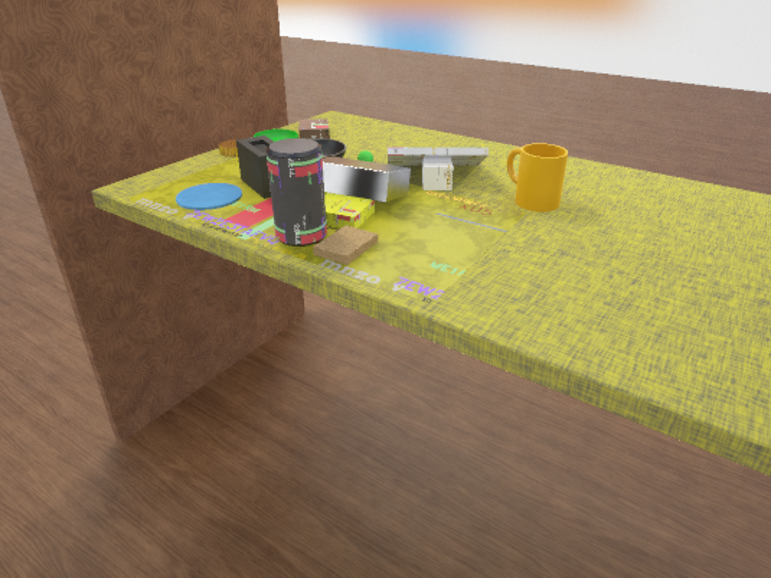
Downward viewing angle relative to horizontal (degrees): 32°
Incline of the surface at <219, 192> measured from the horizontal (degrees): 0°
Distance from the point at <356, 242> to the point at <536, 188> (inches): 10.9 inches
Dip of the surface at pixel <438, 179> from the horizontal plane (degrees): 90°
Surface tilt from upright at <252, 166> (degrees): 0°
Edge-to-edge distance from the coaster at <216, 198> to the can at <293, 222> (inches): 4.8 inches
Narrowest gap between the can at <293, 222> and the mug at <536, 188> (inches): 11.3 inches
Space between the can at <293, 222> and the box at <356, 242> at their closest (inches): 0.5 inches
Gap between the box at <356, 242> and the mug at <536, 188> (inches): 9.2 inches
